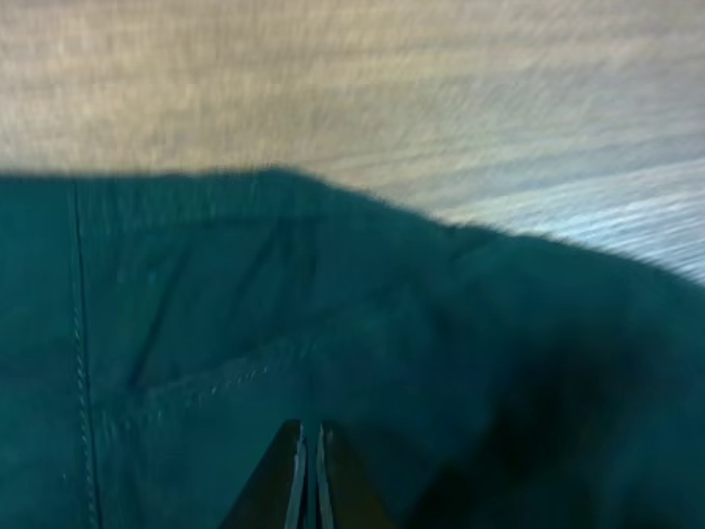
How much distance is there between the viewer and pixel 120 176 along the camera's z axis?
0.446 ft

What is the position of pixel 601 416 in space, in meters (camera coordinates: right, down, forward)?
(0.076, 0.046, 0.159)

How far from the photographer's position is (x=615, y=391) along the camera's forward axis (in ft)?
0.534

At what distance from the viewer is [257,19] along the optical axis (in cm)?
18.8

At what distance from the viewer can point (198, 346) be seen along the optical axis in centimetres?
13.0

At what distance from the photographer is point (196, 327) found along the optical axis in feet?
0.429

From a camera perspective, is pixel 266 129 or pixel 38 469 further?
pixel 266 129

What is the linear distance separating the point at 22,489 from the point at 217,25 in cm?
15.8

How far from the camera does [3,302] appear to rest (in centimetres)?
11.7

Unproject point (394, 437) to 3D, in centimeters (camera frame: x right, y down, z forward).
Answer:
(1.1, 4.7, 13.9)

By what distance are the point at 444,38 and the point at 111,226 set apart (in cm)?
15.7

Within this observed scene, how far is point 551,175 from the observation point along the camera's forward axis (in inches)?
7.96

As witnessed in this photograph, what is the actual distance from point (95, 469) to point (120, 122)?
104mm

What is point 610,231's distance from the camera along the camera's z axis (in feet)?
0.656

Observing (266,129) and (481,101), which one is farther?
(481,101)

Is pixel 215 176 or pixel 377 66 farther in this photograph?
pixel 377 66

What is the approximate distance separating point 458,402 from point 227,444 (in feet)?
0.218

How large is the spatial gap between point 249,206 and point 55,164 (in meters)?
0.060

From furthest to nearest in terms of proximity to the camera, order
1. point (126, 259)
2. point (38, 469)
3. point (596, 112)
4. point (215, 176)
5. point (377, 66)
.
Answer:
point (596, 112) → point (377, 66) → point (215, 176) → point (126, 259) → point (38, 469)

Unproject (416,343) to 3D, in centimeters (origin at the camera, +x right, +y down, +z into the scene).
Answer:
(1.9, 2.3, 15.1)

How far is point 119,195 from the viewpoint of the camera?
133 mm

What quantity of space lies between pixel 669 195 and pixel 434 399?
0.146m

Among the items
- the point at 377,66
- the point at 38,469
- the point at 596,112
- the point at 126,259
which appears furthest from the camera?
the point at 596,112
